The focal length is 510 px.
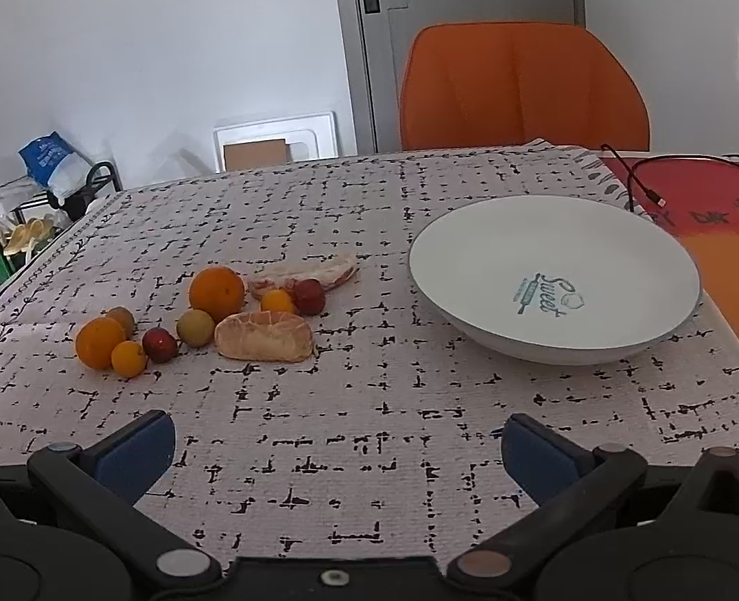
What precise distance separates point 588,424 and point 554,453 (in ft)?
0.57

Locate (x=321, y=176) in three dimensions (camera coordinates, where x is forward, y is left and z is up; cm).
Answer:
(60.6, 5.7, 15.0)

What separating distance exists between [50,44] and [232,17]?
797 mm

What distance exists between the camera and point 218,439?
269mm

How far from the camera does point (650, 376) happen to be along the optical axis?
10.80 inches

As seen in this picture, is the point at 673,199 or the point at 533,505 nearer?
the point at 533,505

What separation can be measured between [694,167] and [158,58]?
5.834 feet

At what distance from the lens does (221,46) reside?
5.341 ft

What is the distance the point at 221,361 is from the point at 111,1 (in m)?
1.86

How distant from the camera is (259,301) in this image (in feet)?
1.27

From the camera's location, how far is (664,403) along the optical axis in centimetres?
25.4

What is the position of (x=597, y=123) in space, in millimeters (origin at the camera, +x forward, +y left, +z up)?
(828, -418, 317)

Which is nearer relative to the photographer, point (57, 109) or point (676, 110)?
point (676, 110)

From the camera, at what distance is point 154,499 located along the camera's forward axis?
235mm

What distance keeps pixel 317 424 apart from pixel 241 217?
12.34 inches

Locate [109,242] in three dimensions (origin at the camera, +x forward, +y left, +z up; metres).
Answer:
(0.526, 0.294, 0.065)

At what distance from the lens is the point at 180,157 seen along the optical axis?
1.85m

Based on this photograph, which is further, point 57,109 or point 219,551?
point 57,109

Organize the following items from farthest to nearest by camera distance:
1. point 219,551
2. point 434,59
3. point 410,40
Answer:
point 410,40 → point 434,59 → point 219,551

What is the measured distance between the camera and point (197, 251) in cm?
46.0

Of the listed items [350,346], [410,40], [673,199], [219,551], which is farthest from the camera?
[410,40]

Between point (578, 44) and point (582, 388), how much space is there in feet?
2.62

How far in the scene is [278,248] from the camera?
447 mm
